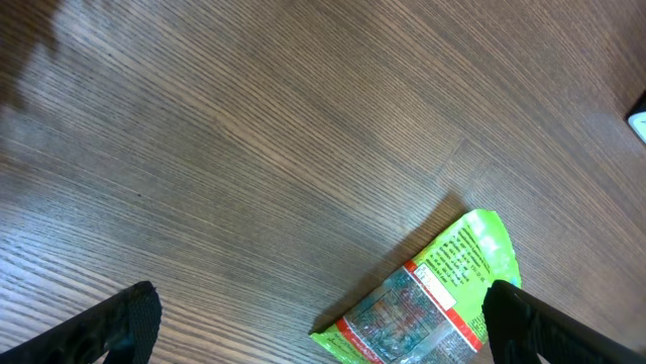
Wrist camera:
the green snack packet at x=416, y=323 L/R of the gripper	right
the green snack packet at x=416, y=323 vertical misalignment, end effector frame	0.15 m down
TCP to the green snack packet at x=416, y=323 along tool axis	0.12 m
